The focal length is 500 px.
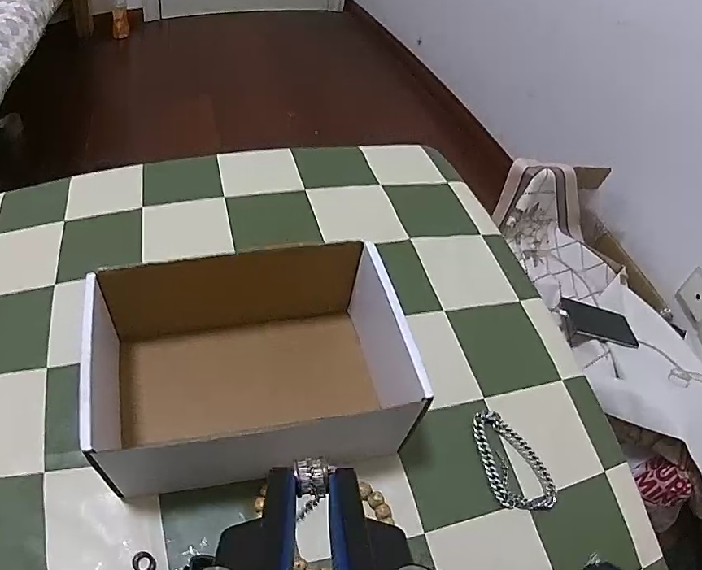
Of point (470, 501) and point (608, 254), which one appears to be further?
point (608, 254)

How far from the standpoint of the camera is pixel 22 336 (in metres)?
0.314

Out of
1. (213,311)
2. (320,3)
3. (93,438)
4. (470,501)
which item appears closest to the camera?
(93,438)

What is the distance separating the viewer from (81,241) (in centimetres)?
38.4

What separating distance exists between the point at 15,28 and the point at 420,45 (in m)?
1.326

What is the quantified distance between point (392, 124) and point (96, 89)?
998mm

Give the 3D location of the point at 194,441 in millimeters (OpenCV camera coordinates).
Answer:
(-76, 74, 224)

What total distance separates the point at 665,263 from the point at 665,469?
41.9 cm

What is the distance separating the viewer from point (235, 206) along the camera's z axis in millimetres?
437

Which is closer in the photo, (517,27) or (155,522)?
(155,522)

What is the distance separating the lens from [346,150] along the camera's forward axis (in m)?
0.524

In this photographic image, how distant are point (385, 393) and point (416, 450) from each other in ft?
0.139

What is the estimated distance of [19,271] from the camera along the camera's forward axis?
353mm

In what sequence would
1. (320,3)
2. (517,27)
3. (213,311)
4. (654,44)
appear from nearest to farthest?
(213,311)
(654,44)
(517,27)
(320,3)

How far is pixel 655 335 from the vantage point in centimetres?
76.0

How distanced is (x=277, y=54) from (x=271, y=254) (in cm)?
169.1

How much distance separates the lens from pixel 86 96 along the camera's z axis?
142.1 cm

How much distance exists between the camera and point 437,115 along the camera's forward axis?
5.161ft

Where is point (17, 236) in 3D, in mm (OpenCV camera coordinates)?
(-299, -54, 379)

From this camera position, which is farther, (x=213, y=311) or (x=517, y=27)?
(x=517, y=27)

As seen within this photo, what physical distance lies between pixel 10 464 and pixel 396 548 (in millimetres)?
287

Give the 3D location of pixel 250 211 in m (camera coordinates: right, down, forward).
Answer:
(-0.088, -0.067, 0.436)

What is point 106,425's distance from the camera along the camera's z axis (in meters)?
0.239
